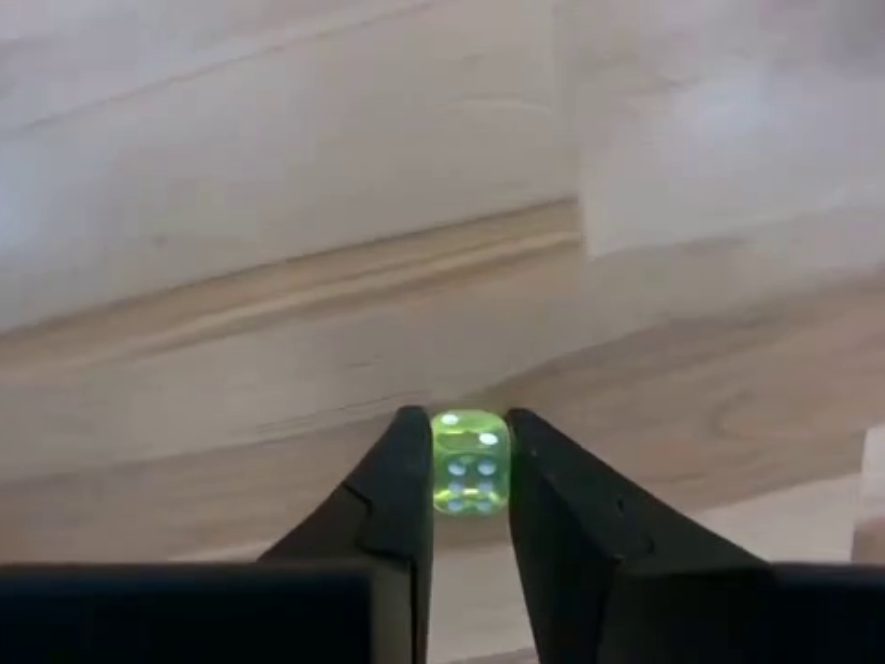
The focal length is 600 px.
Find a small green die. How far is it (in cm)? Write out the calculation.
Position in the image: (471, 434)
Endpoints: (471, 410), (471, 513)
Size in the image = 513 - 410 = 103 px
True size: about 1.8 cm
Depth = focal length * true size / size in the image = 600 * 1.8 / 103 = 10.5 cm
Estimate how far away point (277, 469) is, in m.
0.113
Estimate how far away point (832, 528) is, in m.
0.120
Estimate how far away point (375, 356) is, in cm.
10.3
